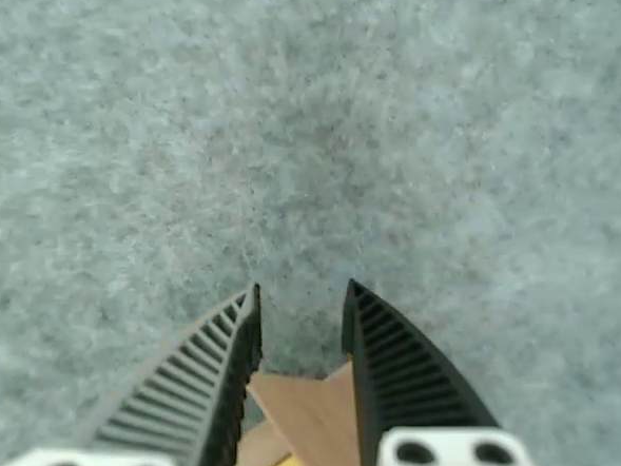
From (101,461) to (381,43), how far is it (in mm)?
143

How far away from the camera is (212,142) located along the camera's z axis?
0.147 m

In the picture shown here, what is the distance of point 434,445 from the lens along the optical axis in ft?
0.241

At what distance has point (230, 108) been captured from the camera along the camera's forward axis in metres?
0.150

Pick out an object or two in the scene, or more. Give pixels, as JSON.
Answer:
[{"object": "tray", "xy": [311, 413]}]

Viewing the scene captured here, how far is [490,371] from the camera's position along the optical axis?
14.0cm

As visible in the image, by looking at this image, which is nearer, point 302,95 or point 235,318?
point 235,318

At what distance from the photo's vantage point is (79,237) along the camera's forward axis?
0.136 m

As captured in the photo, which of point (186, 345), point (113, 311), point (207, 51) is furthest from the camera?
point (207, 51)

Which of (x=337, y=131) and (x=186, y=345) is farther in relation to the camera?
(x=337, y=131)

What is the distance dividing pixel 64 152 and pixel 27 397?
69 mm

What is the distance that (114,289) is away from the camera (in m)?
0.134

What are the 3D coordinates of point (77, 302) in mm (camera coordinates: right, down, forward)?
(-65, 19, 132)

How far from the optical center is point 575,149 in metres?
0.159

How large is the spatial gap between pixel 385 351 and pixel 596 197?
0.101 m

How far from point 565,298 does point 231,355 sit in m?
0.106

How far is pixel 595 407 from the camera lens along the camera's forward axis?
14.1 centimetres

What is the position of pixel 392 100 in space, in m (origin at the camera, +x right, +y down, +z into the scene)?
(0.027, -0.043, 0.157)
